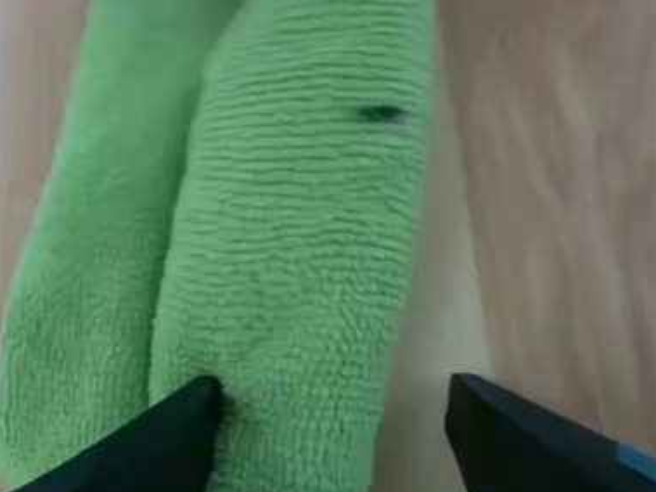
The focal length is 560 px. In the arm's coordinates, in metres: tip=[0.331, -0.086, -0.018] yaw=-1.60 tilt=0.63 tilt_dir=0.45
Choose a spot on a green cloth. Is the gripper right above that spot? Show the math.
Green cloth: pixel (282, 222)
Spot straight below the gripper: (330, 401)
Error right in the picture ≈ -0.005 m
Error up in the picture ≈ 0.033 m
Picture right, in the arm's axes = (cos(yaw), sin(yaw)) = (cos(-1.60), sin(-1.60)) = (-0.029, -1.000)
Picture up, in the arm's axes = (-sin(yaw), cos(yaw)) = (1.000, -0.029)
Move = error right × picture right + error up × picture up = -0.005 × (-0.029, -1.000) + 0.033 × (1.000, -0.029) = (0.033, 0.004) m
Target = tip + move = (0.331, -0.086) + (0.033, 0.004) = (0.364, -0.082) m
Distance to move = √(0.033² + 0.004²) = 0.033 m
Lined up (within 0.02 m)? 0.033 ≥ 0.02, so no
